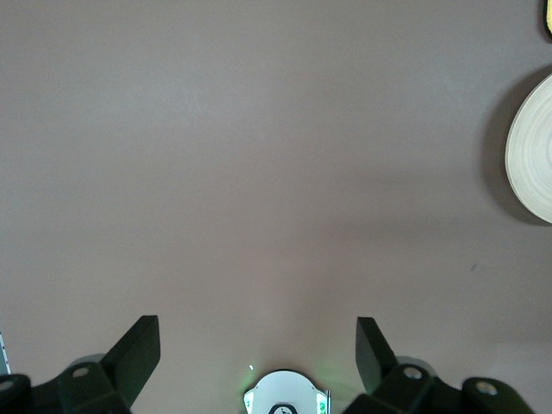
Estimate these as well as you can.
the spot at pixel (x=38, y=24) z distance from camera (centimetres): 60.2
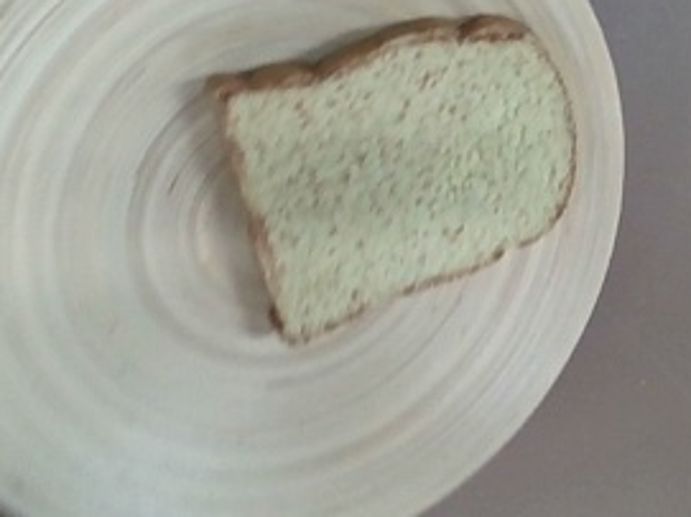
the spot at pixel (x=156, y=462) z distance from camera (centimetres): 42.2
